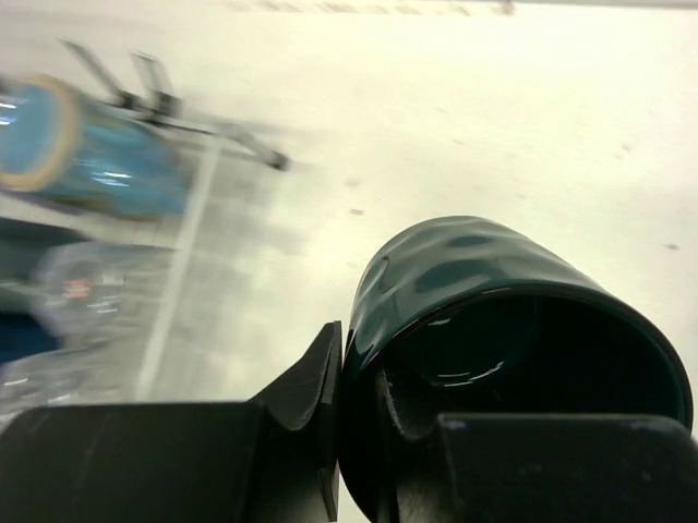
real distance the spot at (x=494, y=277) to the spot at (x=455, y=38) = 33.6 centimeters
camera range to the spot at (x=115, y=129) = 30.5 centimeters
farther item, the spot at (x=546, y=109) vs the spot at (x=516, y=404) = the spot at (x=546, y=109)
camera depth of the spot at (x=311, y=53) = 41.2 centimeters
the spot at (x=546, y=109) → the spot at (x=311, y=53) length = 22.3 centimeters
range offset the spot at (x=455, y=38) behind the spot at (x=494, y=277) = 26.2 centimeters
